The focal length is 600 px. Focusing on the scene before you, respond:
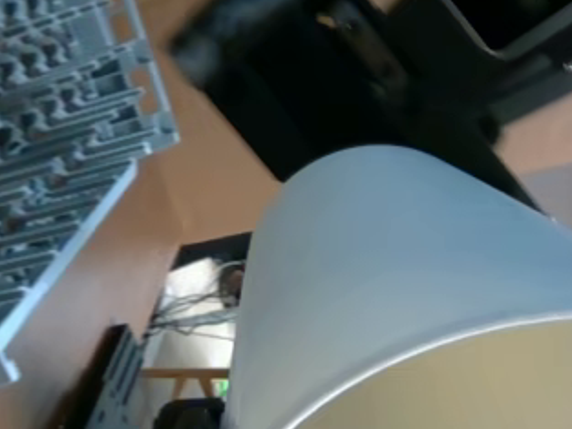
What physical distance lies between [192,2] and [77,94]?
0.890ft

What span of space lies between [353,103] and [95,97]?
58.3 centimetres

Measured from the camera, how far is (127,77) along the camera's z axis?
0.742 meters

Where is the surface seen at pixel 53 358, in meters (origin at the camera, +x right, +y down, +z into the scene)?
(-0.231, 0.143, 0.563)

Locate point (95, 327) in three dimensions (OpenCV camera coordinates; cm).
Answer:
(-21.9, 13.0, 66.0)

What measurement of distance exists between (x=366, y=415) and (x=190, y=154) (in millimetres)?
870

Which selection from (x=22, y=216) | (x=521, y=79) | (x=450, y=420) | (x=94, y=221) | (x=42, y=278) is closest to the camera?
(x=450, y=420)

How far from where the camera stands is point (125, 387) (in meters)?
0.658

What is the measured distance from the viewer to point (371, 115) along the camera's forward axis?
220mm

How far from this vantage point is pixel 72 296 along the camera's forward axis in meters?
0.619

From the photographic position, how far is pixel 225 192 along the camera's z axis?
99.3cm

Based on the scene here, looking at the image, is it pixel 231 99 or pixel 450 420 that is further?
pixel 231 99

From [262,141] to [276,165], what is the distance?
1.0cm

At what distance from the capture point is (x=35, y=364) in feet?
1.739

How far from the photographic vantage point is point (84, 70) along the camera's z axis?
698mm

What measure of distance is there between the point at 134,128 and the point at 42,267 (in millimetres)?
314

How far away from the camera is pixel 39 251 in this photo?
49.5 centimetres

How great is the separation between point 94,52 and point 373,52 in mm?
593

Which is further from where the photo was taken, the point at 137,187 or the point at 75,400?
the point at 137,187

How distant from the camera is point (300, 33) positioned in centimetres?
21.4

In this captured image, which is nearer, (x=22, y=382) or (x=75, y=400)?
(x=22, y=382)

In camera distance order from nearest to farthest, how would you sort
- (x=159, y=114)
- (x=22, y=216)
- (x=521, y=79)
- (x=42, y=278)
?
(x=521, y=79) < (x=42, y=278) < (x=22, y=216) < (x=159, y=114)

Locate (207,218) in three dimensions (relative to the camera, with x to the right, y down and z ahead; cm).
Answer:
(-13.7, 0.6, 101.1)
